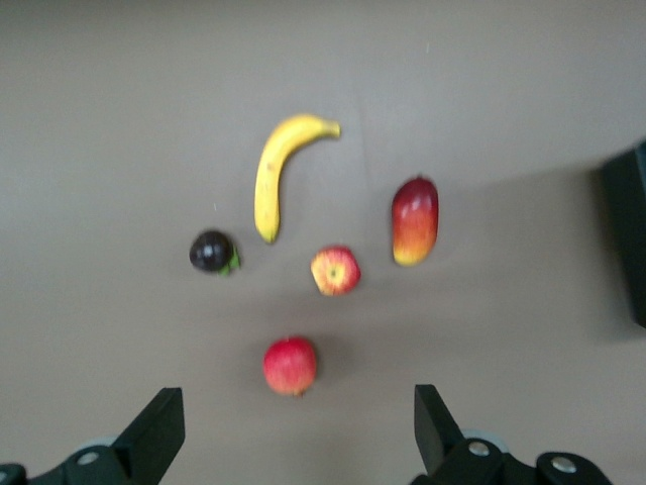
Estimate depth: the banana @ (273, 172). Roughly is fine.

About 53 cm from the camera.

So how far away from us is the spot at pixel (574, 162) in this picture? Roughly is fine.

55 cm or so.

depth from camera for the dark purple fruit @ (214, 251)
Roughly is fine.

53 cm, roughly.

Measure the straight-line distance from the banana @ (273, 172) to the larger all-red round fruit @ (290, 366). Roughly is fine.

Straight line: 27 cm.

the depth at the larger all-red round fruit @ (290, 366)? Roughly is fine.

54 cm, roughly.

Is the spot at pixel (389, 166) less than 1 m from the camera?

yep

